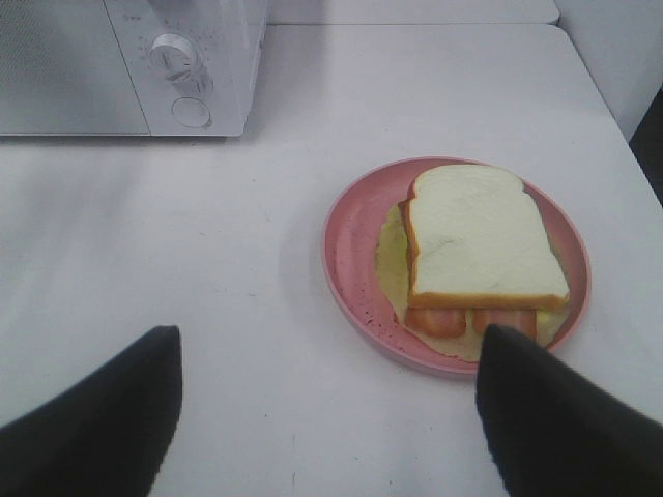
Which is further off, the point at (250, 105) or the point at (300, 439)?
=> point at (250, 105)
So how far away from us is the point at (513, 45) in this picture (millimeters)? Just the number.
=> 660
What distance is the point at (22, 303) from the camera at (millimeters)? Just the number.
=> 419
